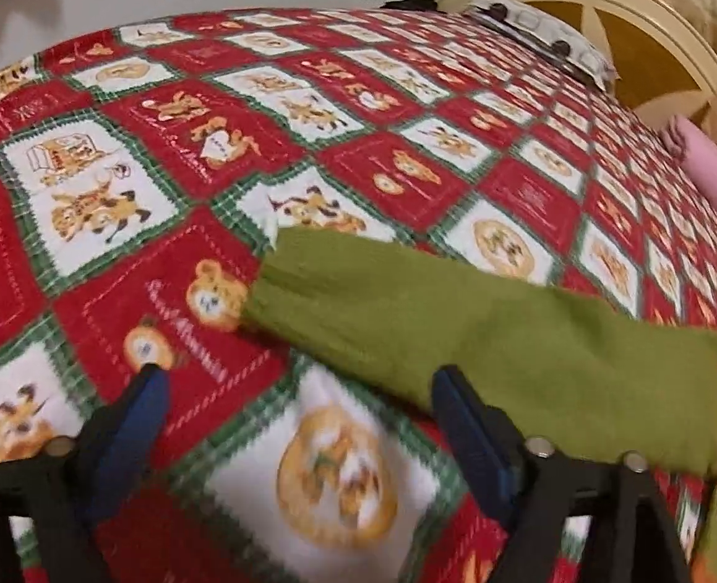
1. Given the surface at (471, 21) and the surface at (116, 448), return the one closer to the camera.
surface at (116, 448)
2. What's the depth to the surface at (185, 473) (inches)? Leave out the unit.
4
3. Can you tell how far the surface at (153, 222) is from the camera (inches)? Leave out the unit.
7
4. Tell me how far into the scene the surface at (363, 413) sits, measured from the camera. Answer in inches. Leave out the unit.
6
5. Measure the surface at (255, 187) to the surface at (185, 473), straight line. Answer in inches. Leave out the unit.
6
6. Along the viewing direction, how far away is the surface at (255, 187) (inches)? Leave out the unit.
8
